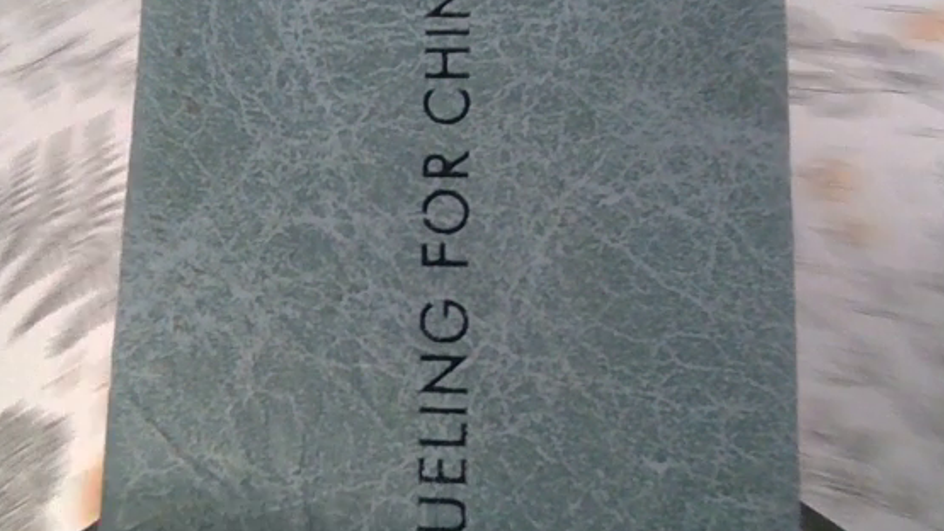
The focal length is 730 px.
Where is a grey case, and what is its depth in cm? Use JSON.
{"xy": [456, 479], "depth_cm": 6.9}
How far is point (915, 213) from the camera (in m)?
0.216
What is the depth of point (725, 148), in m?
0.073
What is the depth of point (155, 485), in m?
0.070
